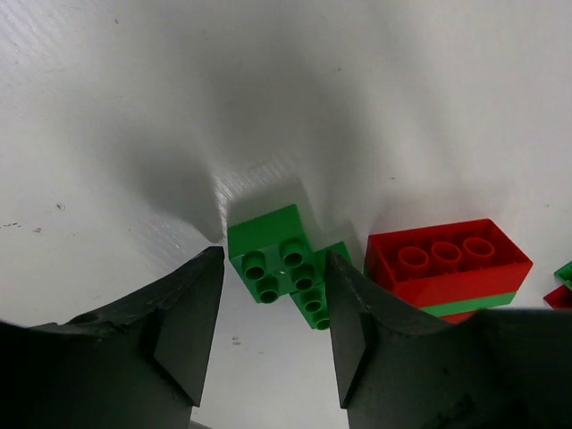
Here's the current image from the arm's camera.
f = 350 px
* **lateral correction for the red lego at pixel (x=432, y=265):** Right
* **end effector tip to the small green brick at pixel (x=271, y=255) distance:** 0.5 in
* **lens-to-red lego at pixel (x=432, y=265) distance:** 6.3 in
